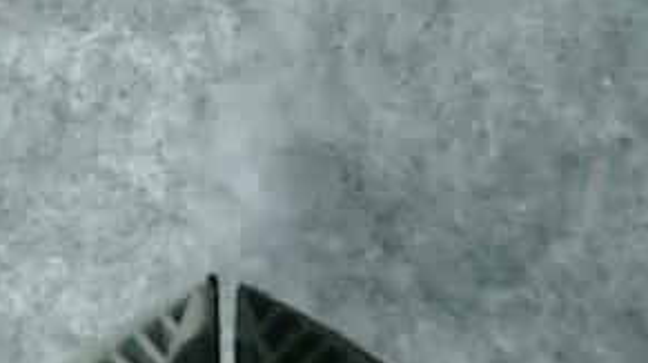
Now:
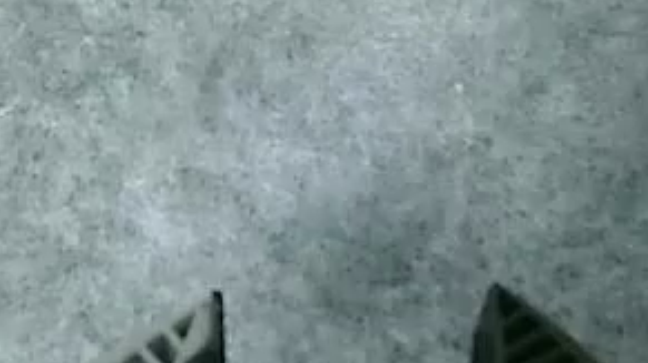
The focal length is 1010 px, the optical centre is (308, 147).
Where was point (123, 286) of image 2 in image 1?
[209, 250]
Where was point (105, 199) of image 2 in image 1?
[197, 152]
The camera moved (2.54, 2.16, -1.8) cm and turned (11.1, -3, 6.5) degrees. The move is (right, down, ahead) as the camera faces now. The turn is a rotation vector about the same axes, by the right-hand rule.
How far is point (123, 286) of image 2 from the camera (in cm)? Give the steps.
Match in image 1: (209, 250)
Lens distortion: small
With the camera's turn undone = (209, 250) rotated by (-11.1, 3, -6.5) degrees = (283, 461)
Shift in y = 461 - 286 = 175 px
Pixels from centre = 461 - 147 = 314 px
Depth = (focal length · move down - pixels from centre · move ahead) / shift = (1010 · 2.16 - 314 · (-1.8)) / 175 = (2181.6 - (-565.2)) / 175 = 2746.8 / 175 = 15.7 cm
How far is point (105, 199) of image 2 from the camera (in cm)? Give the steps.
Match in image 1: (197, 152)
Lens distortion: small
With the camera's turn undone = (197, 152) rotated by (-11.1, 3, -6.5) degrees = (261, 359)
Shift in y = 359 - 199 = 160 px
Pixels from centre = 359 - 147 = 212 px
Depth = (focal length · move down - pixels from centre · move ahead) / shift = (1010 · 2.16 - 212 · (-1.8)) / 160 = (2181.6 - (-381.6)) / 160 = 2563.2 / 160 = 16.0 cm
